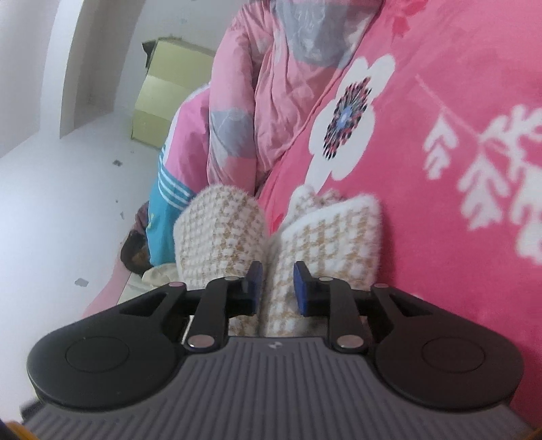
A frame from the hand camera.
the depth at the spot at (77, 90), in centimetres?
Approximately 192.3 cm.

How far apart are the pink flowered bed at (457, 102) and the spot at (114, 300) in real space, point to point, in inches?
Around 60.9 in, point to point.

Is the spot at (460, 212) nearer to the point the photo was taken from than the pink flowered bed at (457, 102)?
Yes

